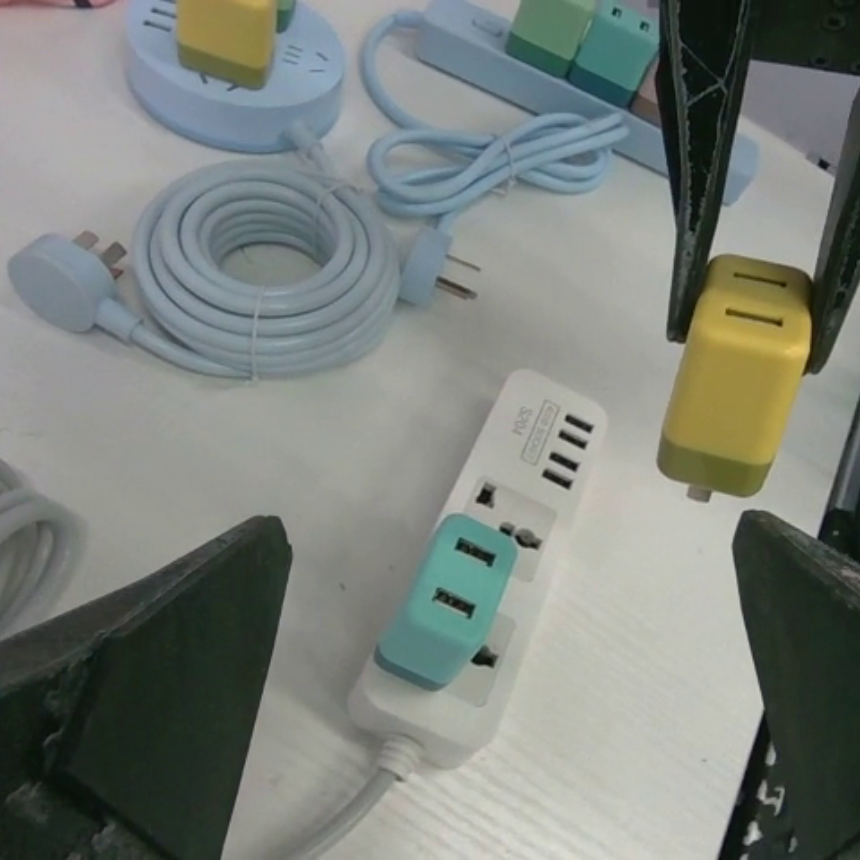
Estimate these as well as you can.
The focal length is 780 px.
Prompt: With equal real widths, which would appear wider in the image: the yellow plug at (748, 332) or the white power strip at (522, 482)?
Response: The yellow plug.

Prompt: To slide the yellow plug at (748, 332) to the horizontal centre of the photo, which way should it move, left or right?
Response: Left.

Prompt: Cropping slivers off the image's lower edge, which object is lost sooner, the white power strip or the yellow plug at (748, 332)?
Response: The white power strip.

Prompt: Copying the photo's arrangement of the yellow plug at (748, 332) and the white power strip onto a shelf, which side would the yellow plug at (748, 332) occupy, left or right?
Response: Right.

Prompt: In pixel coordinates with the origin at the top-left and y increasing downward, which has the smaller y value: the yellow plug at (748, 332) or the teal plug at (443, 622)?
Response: The yellow plug.

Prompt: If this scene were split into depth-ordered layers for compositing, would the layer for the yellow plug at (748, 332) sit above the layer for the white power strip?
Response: Yes.

